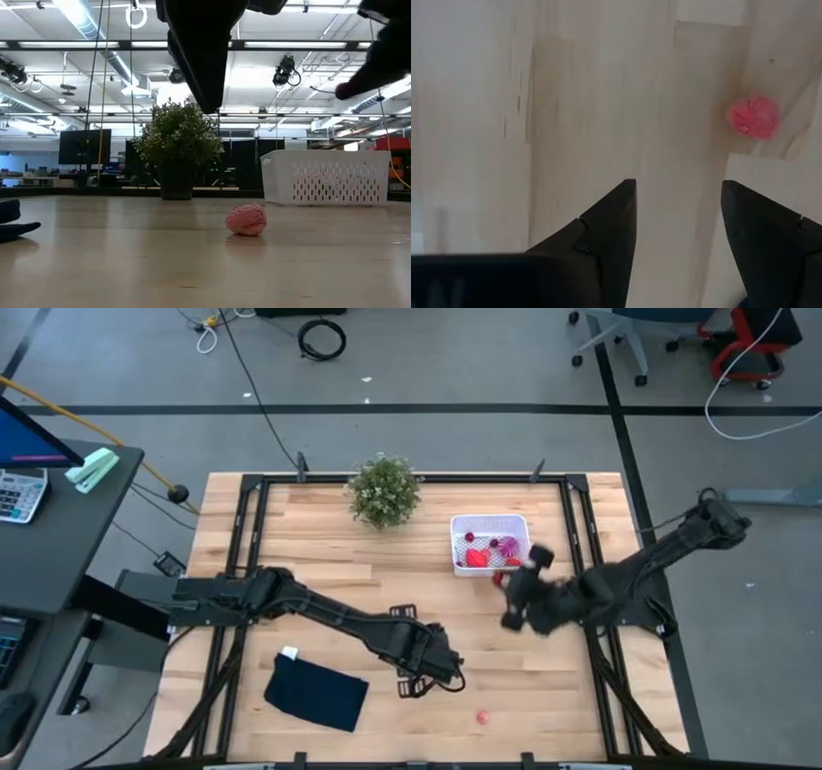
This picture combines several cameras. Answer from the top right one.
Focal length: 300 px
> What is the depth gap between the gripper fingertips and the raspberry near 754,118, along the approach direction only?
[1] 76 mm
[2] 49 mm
1
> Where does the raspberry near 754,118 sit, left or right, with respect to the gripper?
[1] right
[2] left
1
